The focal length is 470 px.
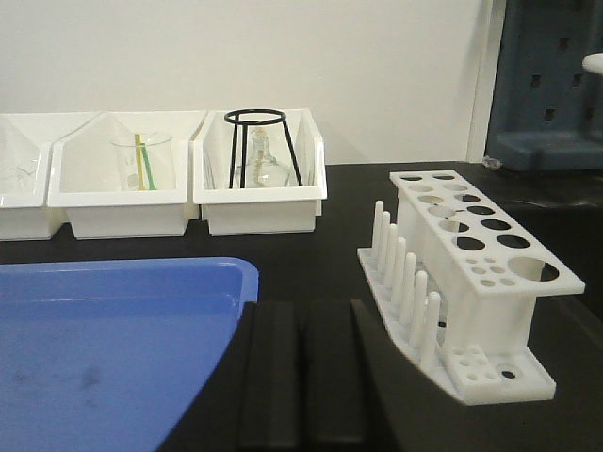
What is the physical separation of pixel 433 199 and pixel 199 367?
25.1cm

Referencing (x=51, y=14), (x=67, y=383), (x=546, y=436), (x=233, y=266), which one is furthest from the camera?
(x=51, y=14)

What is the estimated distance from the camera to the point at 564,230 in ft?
2.145

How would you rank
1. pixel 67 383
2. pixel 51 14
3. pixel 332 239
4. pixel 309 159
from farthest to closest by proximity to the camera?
pixel 51 14 > pixel 309 159 > pixel 332 239 > pixel 67 383

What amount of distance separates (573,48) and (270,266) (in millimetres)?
598

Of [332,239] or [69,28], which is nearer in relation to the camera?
[332,239]

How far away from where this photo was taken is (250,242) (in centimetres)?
55.8

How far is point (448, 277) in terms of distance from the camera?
345mm

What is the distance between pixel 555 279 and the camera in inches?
11.96

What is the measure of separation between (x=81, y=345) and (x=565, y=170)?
70.7 centimetres

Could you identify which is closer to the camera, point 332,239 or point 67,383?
point 67,383

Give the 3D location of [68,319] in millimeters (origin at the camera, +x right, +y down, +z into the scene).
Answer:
(-210, 97, 423)

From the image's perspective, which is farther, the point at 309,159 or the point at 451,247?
the point at 309,159

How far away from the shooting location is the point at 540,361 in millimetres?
370

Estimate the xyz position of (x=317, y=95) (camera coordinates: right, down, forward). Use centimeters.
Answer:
(2.3, -19.4, 78.2)

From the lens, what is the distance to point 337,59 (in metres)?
0.761

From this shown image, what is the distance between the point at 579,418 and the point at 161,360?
1.002 ft

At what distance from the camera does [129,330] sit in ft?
1.341

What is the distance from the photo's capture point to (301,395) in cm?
8.0

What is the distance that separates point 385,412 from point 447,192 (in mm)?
394

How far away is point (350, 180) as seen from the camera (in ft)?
2.469

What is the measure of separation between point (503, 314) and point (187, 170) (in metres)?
0.367

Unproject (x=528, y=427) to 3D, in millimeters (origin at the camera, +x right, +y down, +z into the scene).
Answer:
(149, 143, 314)
